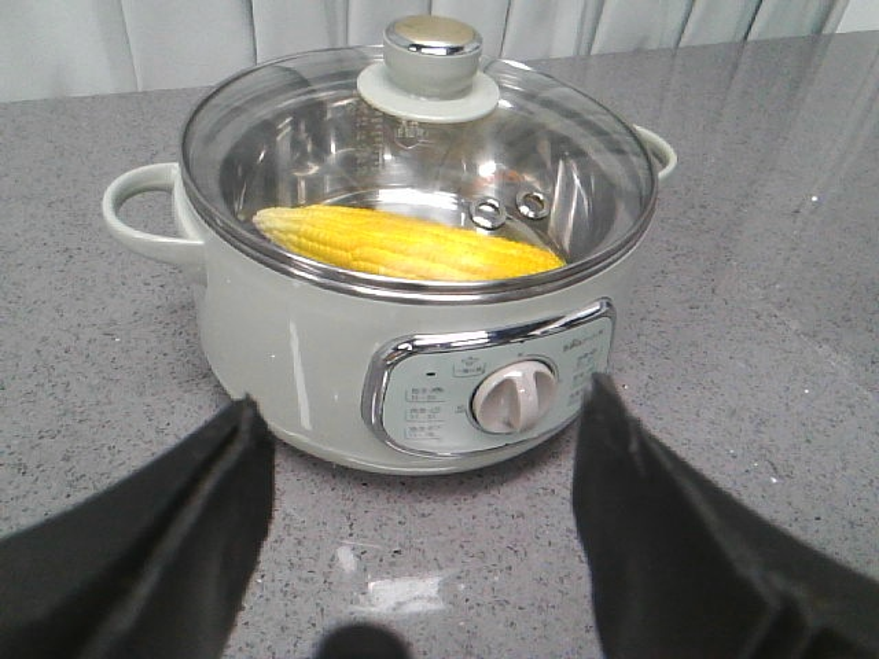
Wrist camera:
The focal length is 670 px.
Input: Width across the knob seen at [517, 394], please. Measure in cm. Leave out the unit.
Output: 4.0
Input: Tell me how far into the scene the yellow corn cob sits, measured from the camera. Measure in cm. Leave out the unit.
Output: 32.0
Input: From where this photo was taken, how far away is the knob seen at [517, 394], in cm? Leave out the unit.
Output: 29.0
